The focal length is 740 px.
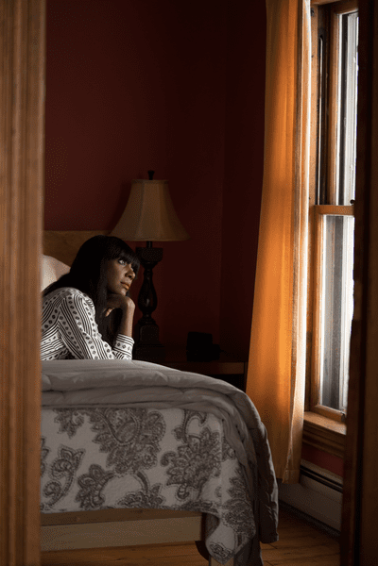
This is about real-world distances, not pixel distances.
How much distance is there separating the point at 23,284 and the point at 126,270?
77.2 inches

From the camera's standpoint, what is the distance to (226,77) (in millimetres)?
4605

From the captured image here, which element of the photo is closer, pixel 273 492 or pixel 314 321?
pixel 273 492

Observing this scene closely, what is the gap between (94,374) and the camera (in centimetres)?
236

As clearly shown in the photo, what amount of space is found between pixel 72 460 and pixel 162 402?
33 cm

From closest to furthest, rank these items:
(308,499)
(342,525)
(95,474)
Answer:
(342,525) → (95,474) → (308,499)

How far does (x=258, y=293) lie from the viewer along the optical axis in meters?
3.66

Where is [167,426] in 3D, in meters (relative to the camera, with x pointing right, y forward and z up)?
(-0.07, 2.38, -0.46)

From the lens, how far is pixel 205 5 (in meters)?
4.57

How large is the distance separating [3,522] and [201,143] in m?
3.54

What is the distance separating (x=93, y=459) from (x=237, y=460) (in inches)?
18.5

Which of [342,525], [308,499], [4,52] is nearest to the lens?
[4,52]

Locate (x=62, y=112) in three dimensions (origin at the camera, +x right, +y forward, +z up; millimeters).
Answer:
(-729, 4293, 986)

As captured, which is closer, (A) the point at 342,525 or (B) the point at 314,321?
(A) the point at 342,525

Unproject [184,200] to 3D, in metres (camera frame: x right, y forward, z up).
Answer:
(-0.03, 4.58, 0.51)

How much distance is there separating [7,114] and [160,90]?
3.31 meters

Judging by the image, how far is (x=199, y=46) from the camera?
15.0 feet

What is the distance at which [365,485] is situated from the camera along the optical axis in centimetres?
166

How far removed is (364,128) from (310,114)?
1.87m

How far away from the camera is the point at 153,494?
2367mm

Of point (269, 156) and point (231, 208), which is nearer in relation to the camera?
point (269, 156)

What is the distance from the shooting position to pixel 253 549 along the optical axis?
2.44 meters

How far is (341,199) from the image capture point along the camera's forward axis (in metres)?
3.55
